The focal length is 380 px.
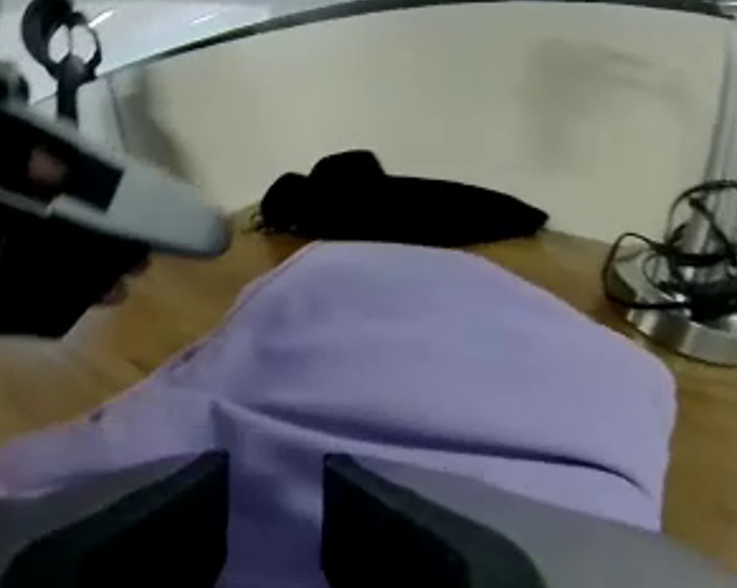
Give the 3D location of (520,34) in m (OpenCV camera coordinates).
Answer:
(0.177, -0.274, 0.366)

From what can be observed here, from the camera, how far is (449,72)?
422mm

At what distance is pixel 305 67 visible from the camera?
0.505 m

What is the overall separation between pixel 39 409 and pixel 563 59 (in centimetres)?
56.3

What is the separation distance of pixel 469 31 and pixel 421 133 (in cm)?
13.5

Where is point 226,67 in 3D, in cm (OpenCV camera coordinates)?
(-23.3, -39.8, 57.0)

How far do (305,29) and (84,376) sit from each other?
52.5 cm

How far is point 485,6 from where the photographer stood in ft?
1.202

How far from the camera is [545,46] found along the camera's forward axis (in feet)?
1.183

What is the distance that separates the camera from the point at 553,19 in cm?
34.2

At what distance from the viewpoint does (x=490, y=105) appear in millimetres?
418

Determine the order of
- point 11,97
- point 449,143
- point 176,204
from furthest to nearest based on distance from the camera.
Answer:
point 449,143, point 176,204, point 11,97

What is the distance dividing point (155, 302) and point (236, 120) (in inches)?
17.41

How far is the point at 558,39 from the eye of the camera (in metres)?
0.351

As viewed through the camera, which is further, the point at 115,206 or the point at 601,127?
the point at 601,127

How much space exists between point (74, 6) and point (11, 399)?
0.776m

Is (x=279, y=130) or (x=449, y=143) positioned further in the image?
(x=279, y=130)

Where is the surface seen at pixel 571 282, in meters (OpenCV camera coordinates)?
(0.189, -0.009, 0.351)

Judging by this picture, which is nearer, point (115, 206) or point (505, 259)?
point (115, 206)

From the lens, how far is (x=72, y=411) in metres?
0.195

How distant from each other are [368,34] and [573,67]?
25.1cm

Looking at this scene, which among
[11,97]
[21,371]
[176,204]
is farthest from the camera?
[21,371]

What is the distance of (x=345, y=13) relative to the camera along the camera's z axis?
44.8 centimetres
